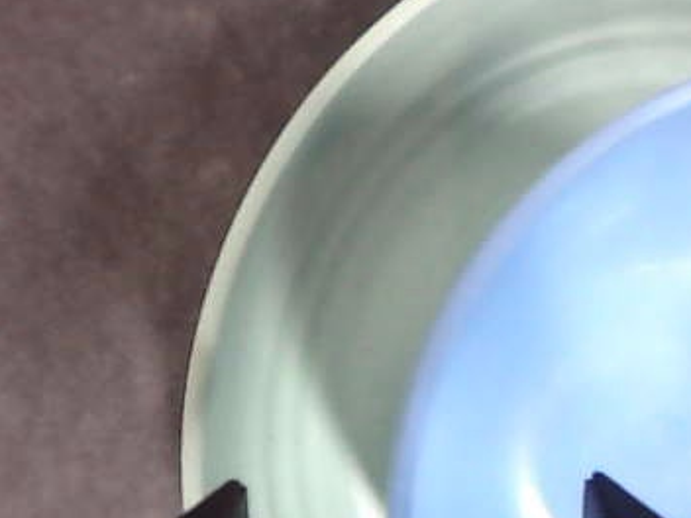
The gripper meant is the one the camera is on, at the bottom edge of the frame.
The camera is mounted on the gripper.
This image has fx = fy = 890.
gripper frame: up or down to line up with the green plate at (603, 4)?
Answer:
up
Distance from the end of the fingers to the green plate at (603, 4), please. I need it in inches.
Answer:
4.0 inches
